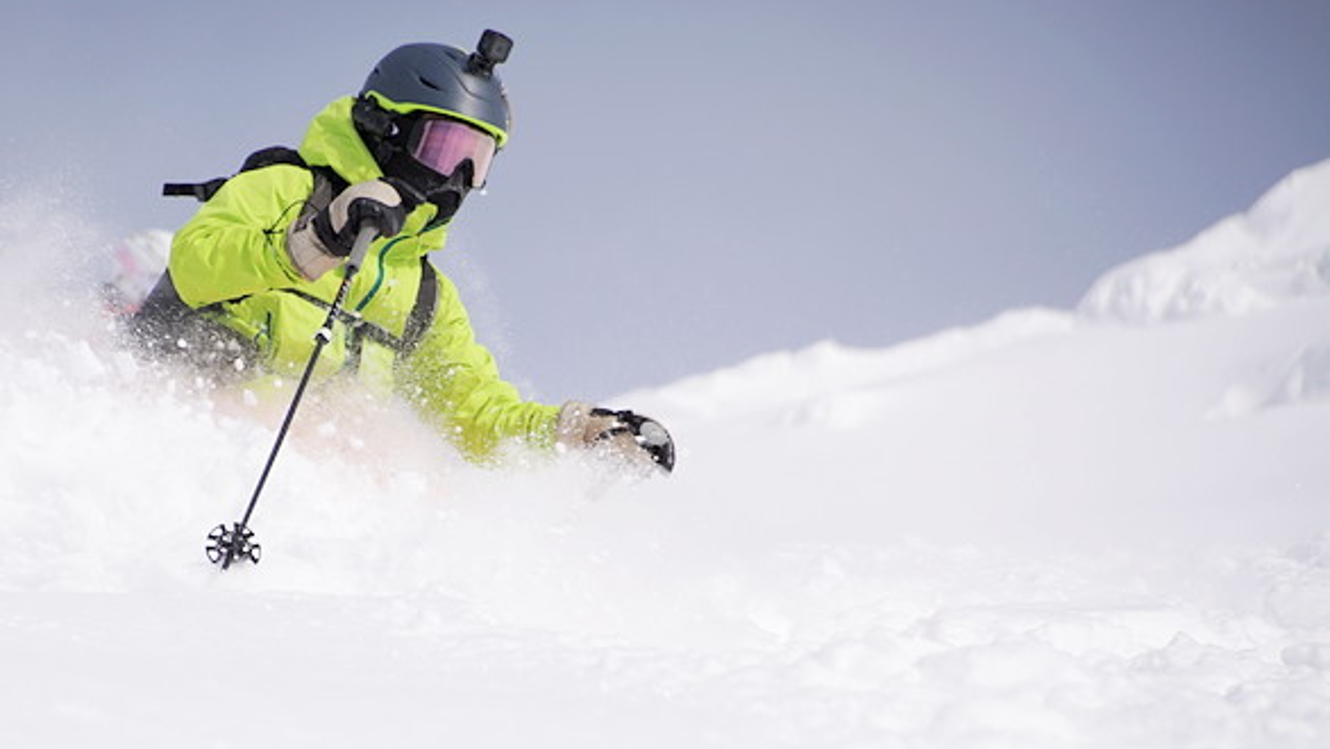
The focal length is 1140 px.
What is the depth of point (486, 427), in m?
2.447
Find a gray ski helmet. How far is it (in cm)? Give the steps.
Pixel: (445, 82)
Opposite edges: (371, 73), (504, 89)
Apparent span = √((504 - 371)² + (89 - 73)²) = 134 px
Real span ≈ 27.7 cm
Depth = focal length · real span / apparent span = 1140 · 27.7 / 134 = 235.7 cm
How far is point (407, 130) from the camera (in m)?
2.316
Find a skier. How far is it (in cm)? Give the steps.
Pixel: (398, 289)
Opposite edges: (248, 162), (670, 466)
Apparent span = √((670 - 248)² + (466 - 162)²) = 520 px
Real span ≈ 104.8 cm
Depth = focal length · real span / apparent span = 1140 · 104.8 / 520 = 229.8 cm
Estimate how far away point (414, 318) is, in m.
2.447
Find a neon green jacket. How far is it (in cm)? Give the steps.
Pixel: (382, 298)
Opposite edges: (214, 198), (550, 443)
Apparent span = √((550 - 214)² + (443 - 198)²) = 416 px
Real span ≈ 83.5 cm
Depth = focal length · real span / apparent span = 1140 · 83.5 / 416 = 228.8 cm
